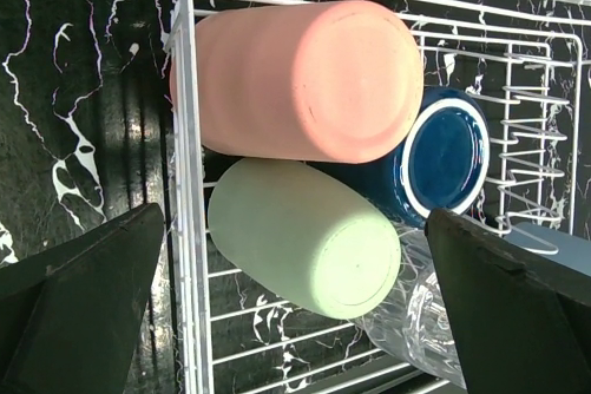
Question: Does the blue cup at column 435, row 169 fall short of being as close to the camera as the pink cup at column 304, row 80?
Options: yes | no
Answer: yes

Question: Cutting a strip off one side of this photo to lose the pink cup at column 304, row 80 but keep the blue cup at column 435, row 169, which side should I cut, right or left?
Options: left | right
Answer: left

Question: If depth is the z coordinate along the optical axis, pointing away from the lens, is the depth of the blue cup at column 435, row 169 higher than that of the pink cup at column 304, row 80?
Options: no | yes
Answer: yes

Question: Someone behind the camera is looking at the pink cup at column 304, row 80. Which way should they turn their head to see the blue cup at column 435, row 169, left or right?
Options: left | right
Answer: right

